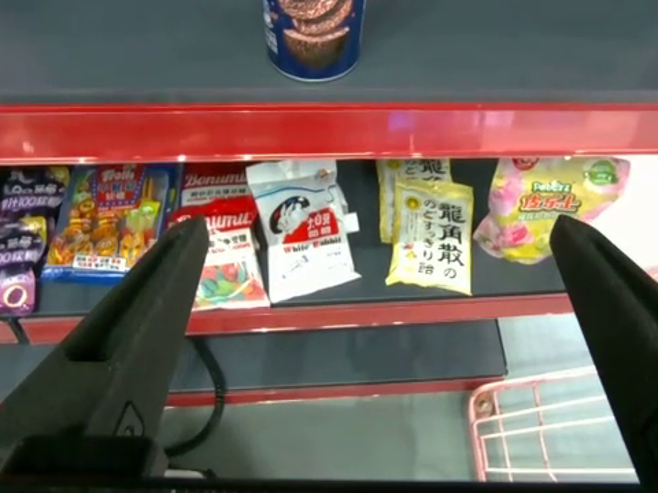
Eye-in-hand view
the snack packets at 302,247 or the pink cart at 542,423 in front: The snack packets
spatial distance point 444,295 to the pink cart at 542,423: 22.3 inches
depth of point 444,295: 27.3 inches
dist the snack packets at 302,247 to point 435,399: 24.0 inches
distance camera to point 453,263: 27.6 inches
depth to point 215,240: 27.1 inches
